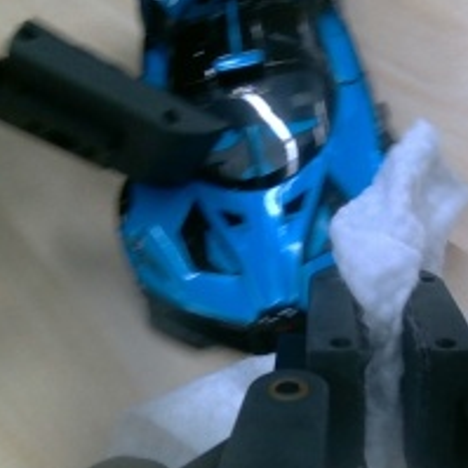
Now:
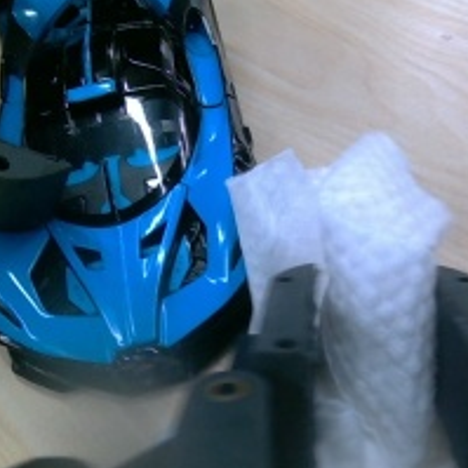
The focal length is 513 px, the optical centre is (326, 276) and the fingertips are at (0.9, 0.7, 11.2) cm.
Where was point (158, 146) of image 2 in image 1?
[296, 119]
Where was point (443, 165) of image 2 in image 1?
out of view
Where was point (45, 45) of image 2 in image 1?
[188, 21]
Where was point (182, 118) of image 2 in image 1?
[320, 92]
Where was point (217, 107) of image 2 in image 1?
[353, 83]
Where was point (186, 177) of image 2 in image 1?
[327, 148]
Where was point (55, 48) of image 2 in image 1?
[199, 22]
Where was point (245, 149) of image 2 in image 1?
[385, 124]
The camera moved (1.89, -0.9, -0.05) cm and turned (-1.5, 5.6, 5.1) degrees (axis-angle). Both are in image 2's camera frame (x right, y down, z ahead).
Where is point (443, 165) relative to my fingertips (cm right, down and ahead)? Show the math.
In image 1: out of view, so can't triangulate
Depth by eye: about 14.3 cm
Right of the camera = (x - centre x) * depth / focal length = (443 - 326) * 14.3 / 513 = 3.3 cm
Down from the camera = (y - centre y) * depth / focal length = (165 - 276) * 14.3 / 513 = -3.1 cm
Offset = (right, down, depth) - fingertips = (3.3, -3.1, 14.3) - (0.9, 0.7, 11.2) = (2.4, -3.8, 3.1) cm
Between the fingers? no
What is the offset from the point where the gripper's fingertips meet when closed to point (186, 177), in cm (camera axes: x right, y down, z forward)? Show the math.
In image 1: (327, 148)
Lens distortion: small
Corrected for the turn = (327, 148) rotated by (1.5, -5.6, -5.1) degrees = (264, 136)
Parallax in x = 264 - 186 = 78 px
Pixels from centre = 264 - 326 = -62 px
Depth = (focal length * move right - pixels from centre * move ahead) / parallax = (513 * 1.89 - (-62) * (-0.05)) / 78 = (969.57 - 3.1) / 78 = 966.47 / 78 = 12.4 cm
Right of the camera = (x - centre x) * depth / focal length = (186 - 326) * 12.4 / 513 = -3.4 cm
Down from the camera = (y - centre y) * depth / focal length = (177 - 276) * 12.4 / 513 = -2.4 cm
Offset = (right, down, depth) - fingertips = (-3.4, -2.4, 12.4) - (0.9, 0.7, 11.2) = (-4.3, -3.1, 1.2) cm
Between the fingers? no
